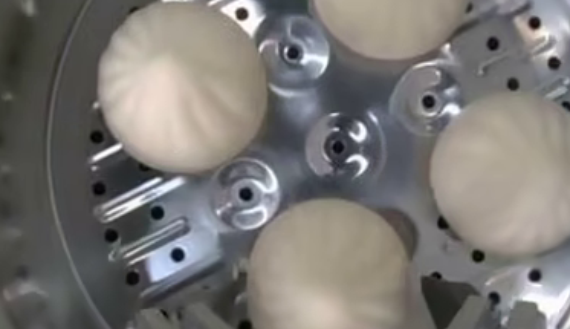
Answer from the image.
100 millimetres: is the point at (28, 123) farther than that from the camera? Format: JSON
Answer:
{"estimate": true}
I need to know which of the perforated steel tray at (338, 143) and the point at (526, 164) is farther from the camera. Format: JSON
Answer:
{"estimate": "perforated steel tray at (338, 143)"}
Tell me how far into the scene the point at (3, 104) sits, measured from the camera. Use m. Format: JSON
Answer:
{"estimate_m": 0.215}
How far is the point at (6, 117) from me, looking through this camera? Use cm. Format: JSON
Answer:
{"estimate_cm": 21.8}
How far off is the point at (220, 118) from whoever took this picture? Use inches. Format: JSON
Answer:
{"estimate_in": 8.4}
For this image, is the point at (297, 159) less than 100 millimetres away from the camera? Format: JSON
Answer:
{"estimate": false}
